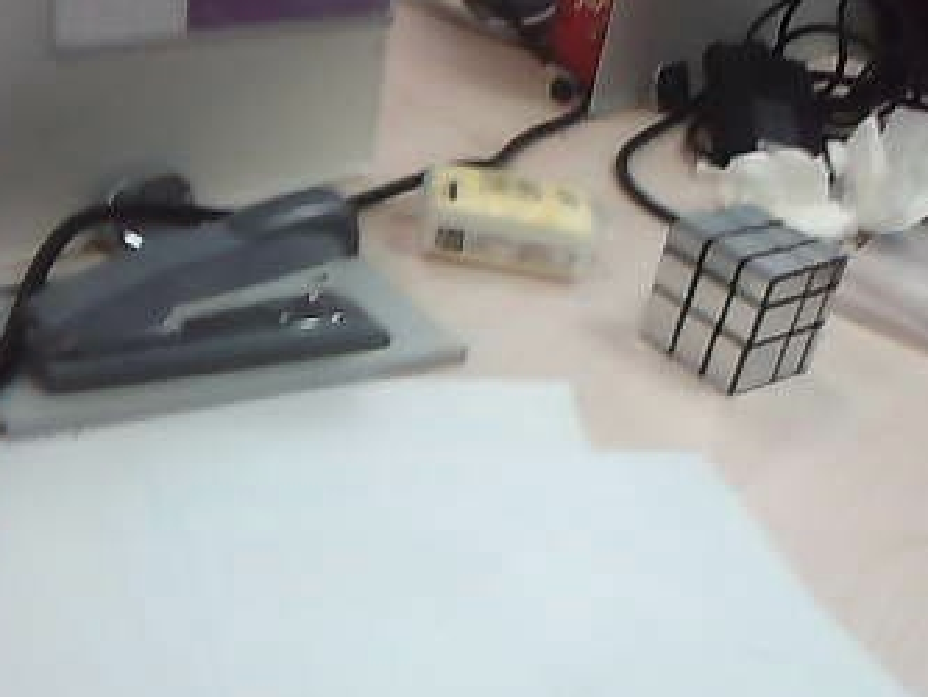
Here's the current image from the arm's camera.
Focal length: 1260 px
<question>Quick question, how long is the stapler? Use a full sentence.</question>
<answer>The real-world length of the stapler comes to approximately 0.107 metres.</answer>
<question>Let me know whether the stapler exceeds 0.03 metres in width. (Y/N)</question>
<answer>Y</answer>
